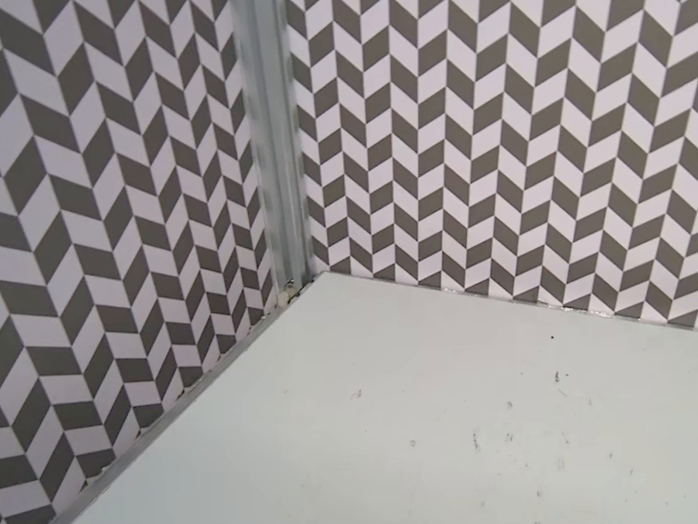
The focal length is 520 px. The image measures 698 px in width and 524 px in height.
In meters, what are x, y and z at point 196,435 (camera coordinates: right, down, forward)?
(-0.094, 0.108, 0.349)

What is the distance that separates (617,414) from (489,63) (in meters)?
0.291

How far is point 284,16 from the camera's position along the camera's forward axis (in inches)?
19.64

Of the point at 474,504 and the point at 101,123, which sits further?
the point at 101,123

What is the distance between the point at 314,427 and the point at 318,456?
0.085 ft

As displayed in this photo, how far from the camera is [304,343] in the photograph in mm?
431

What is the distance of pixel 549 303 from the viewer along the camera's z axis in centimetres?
49.9

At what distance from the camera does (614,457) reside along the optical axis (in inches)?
11.80

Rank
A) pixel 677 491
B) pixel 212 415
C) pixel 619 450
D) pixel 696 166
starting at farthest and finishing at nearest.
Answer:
pixel 696 166 > pixel 212 415 > pixel 619 450 > pixel 677 491

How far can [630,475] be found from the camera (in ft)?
0.939

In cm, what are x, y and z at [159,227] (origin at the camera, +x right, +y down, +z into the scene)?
(-13.2, -1.9, 42.0)

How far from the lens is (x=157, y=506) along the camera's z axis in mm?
305

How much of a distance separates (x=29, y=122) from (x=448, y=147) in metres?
0.311

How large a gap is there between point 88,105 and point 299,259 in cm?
25.0

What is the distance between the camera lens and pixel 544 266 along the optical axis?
0.489 meters

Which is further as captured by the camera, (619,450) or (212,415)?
(212,415)

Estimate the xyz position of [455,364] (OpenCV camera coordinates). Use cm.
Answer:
(8.8, 7.8, 40.1)

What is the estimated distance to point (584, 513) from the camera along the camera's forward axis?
0.266 meters

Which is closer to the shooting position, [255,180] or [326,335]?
[326,335]

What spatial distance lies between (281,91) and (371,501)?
35.8 centimetres

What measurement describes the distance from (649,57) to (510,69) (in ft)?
0.360

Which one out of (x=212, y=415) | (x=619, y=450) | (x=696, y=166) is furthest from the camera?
(x=696, y=166)

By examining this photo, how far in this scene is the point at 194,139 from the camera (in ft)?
1.474
